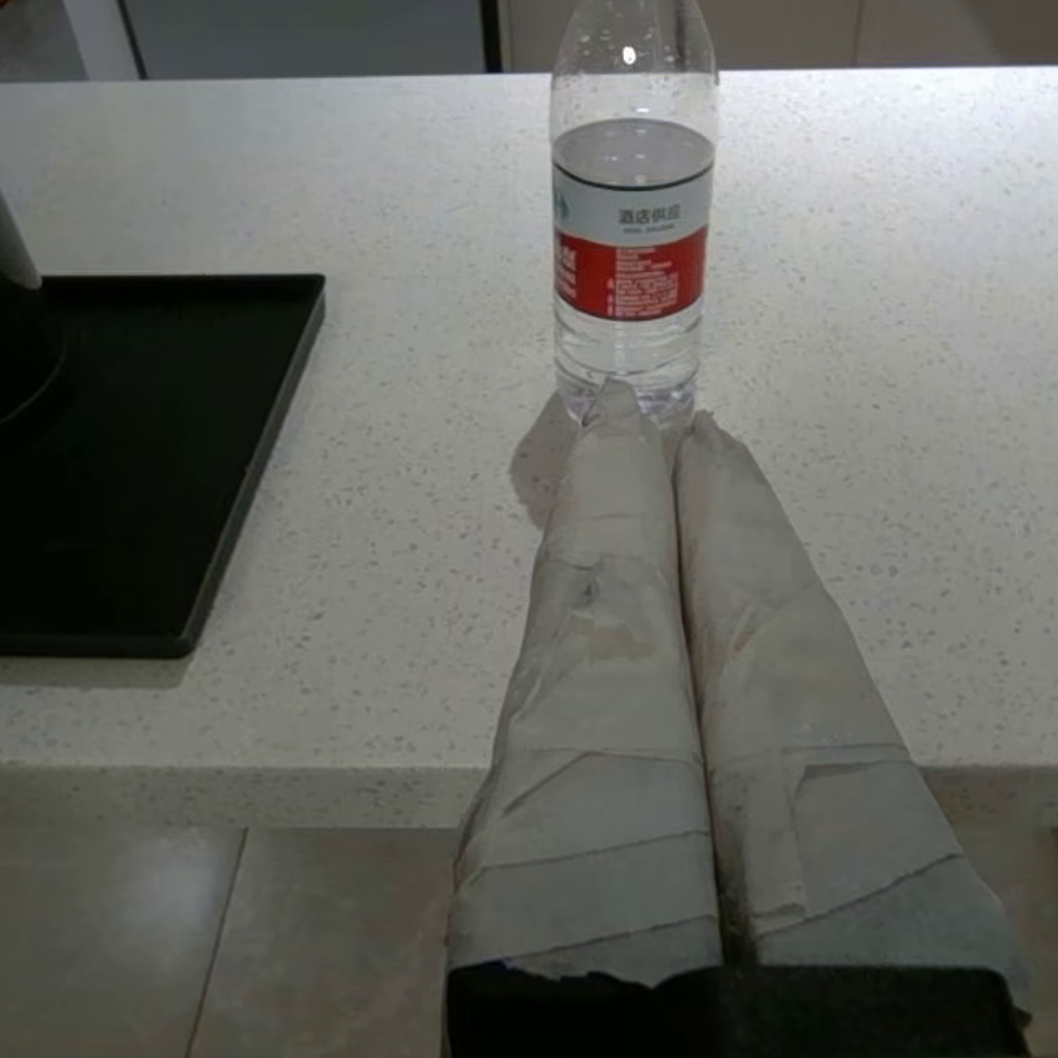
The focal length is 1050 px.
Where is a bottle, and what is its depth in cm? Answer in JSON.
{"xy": [634, 73], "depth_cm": 36.7}
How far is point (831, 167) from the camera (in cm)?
64.8
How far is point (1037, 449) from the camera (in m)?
0.456
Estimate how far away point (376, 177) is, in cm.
65.3
